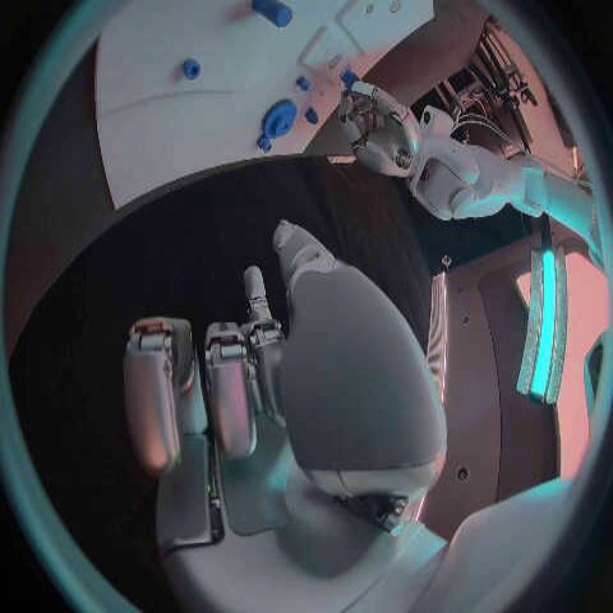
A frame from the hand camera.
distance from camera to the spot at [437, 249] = 2.066 m.
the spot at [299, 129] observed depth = 0.271 m.
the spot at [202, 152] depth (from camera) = 0.174 m.
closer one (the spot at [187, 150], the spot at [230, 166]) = The spot at [187, 150].
